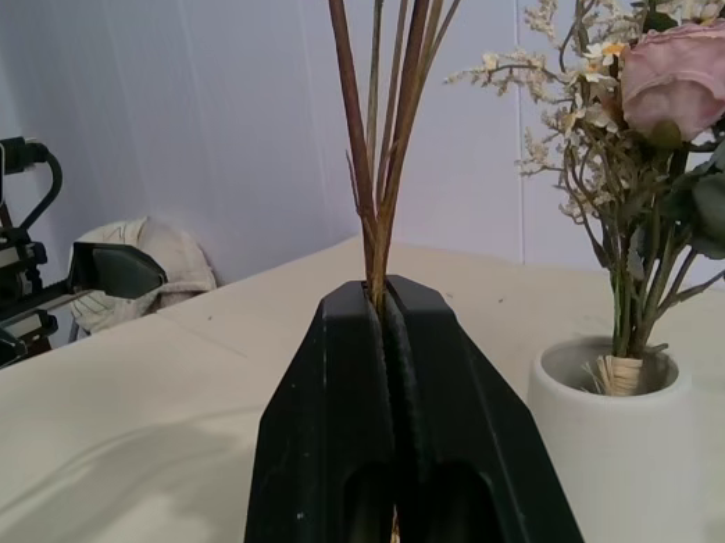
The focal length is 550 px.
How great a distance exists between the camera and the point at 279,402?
6.7 centimetres

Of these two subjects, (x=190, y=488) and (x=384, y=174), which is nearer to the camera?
(x=384, y=174)

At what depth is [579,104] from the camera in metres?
0.23

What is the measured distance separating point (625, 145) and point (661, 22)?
0.05 m

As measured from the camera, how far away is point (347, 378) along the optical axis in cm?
6.7

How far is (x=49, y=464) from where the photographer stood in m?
0.42

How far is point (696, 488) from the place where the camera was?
0.22m

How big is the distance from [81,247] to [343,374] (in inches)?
9.15

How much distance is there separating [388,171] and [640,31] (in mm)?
181

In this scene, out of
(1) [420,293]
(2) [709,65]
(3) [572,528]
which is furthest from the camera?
(2) [709,65]

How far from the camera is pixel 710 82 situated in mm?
197

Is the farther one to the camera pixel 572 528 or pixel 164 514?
pixel 164 514

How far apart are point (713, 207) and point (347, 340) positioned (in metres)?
0.20

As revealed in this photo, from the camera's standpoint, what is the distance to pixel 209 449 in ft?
1.39

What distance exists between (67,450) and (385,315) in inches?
17.90

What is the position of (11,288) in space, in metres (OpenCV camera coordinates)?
(-0.154, 0.007, 0.230)

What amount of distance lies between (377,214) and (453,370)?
33 millimetres

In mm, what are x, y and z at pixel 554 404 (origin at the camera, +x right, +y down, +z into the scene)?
(77, 53, 224)

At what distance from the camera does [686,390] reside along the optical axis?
0.686 feet

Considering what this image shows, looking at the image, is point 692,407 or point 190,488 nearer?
point 692,407

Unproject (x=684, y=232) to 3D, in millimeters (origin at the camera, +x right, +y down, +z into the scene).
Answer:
(128, -16, 224)

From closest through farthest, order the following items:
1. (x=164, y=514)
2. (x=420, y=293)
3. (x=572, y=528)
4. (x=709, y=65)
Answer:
(x=572, y=528)
(x=420, y=293)
(x=709, y=65)
(x=164, y=514)

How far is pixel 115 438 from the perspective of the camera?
1.475 feet
